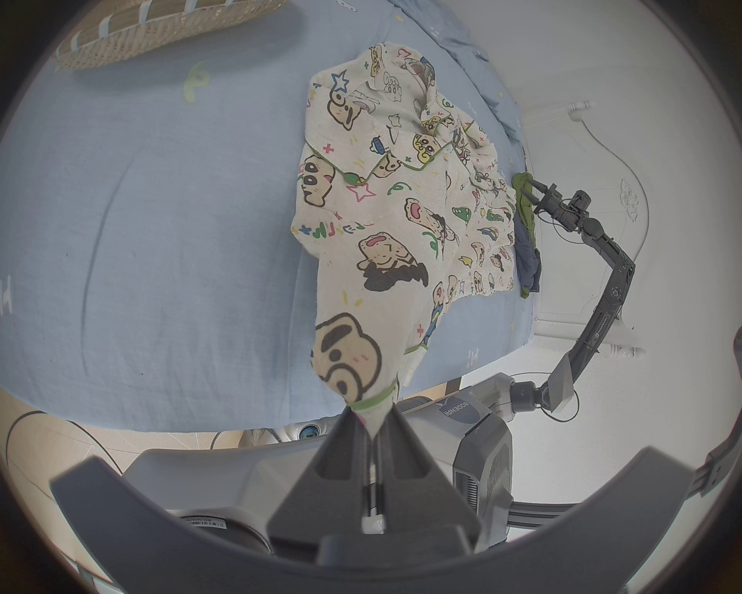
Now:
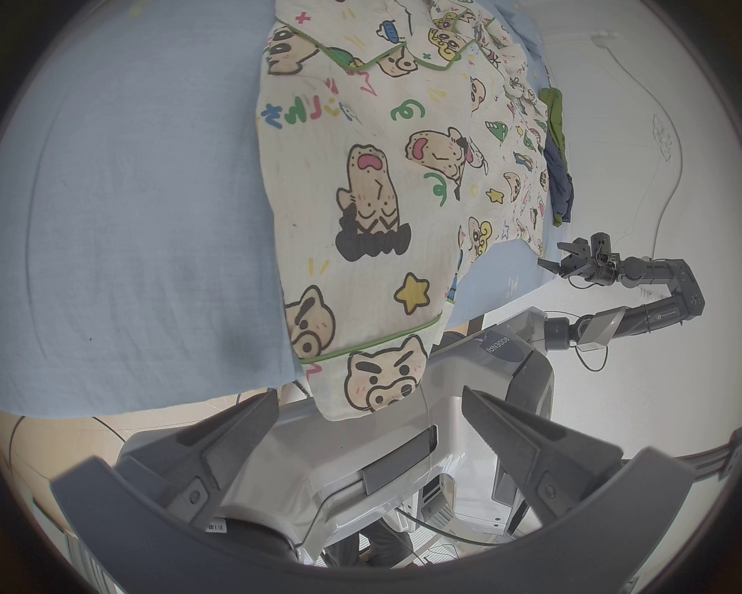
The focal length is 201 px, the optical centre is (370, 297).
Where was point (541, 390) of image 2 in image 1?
[491, 448]
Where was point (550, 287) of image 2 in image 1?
[521, 352]
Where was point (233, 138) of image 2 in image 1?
[268, 261]
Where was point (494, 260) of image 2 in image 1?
[452, 339]
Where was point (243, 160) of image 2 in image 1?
[274, 278]
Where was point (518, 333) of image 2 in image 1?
[482, 398]
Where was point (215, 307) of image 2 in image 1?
[245, 369]
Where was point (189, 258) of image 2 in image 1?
[233, 336]
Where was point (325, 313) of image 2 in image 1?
moved
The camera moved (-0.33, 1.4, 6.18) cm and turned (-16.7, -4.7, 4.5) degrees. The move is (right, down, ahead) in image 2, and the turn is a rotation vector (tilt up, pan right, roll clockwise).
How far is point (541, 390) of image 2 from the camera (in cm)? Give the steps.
Same point in image 1: (491, 448)
Lens distortion: too large to triangulate
Depth ≈ 17.7 cm
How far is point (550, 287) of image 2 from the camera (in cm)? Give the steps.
Same point in image 1: (521, 352)
Lens distortion: too large to triangulate
Depth ≈ 76.3 cm
